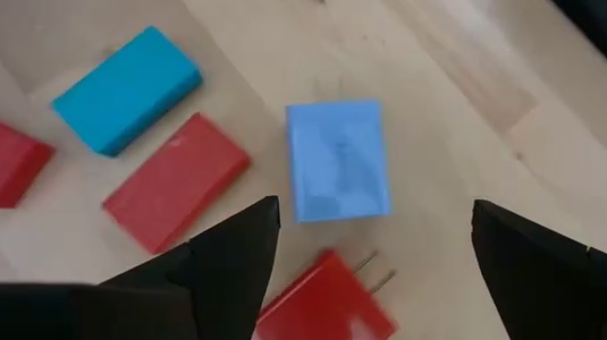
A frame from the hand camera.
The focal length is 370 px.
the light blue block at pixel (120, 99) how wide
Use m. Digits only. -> 0.037
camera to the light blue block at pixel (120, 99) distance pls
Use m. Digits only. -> 0.178
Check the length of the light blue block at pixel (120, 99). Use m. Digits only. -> 0.063
